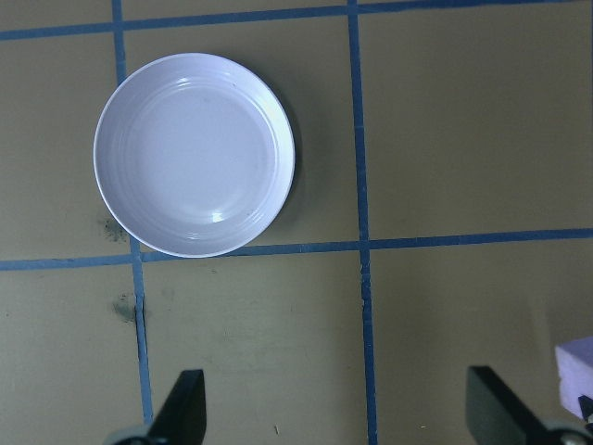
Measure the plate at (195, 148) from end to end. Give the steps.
Real size ≈ 19.7 cm
Edges: (194, 54), (194, 257)
Size in the image = 257 − 54 = 203 px
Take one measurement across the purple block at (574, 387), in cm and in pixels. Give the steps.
Real size ≈ 7.4 cm
Edges: (574, 340), (574, 414)
Size in the image = 414 − 340 = 74 px
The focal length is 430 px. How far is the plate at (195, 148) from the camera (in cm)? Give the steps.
Depth = focal length × real size / size in the image = 430 × 19.7 / 203 = 41.7 cm
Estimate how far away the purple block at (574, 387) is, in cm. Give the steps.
Depth = focal length × real size / size in the image = 430 × 7.4 / 74 = 43.0 cm
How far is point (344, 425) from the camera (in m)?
0.455
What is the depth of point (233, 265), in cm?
44.9
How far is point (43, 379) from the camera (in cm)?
46.3
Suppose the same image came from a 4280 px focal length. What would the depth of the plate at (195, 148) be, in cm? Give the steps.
Depth = focal length × real size / size in the image = 4280 × 19.7 / 203 = 415.3 cm
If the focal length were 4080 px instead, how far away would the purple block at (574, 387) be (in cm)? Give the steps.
Depth = focal length × real size / size in the image = 4080 × 7.4 / 74 = 408.0 cm
